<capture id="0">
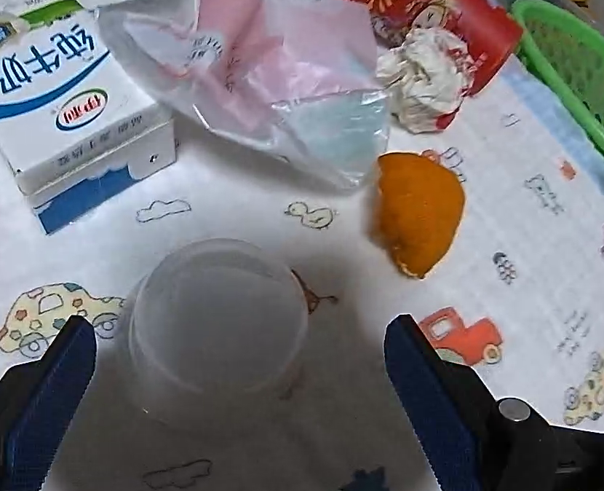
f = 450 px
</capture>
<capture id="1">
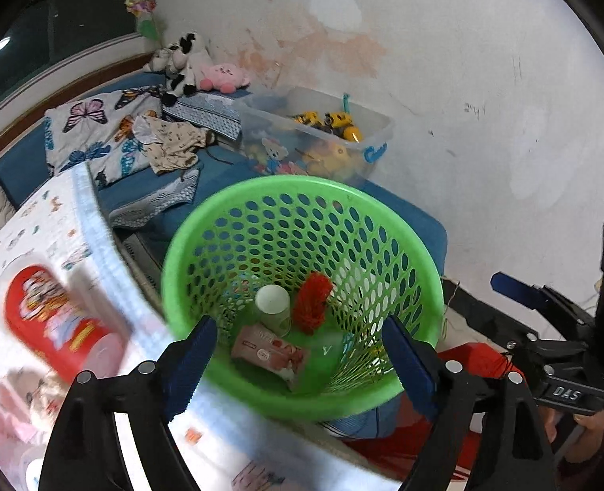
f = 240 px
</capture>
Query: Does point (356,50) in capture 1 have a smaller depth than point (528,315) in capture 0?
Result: nope
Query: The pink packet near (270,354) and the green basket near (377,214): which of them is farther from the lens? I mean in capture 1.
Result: the pink packet
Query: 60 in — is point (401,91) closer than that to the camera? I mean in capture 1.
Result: yep
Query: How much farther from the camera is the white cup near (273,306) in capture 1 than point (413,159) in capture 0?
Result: 7.0 in
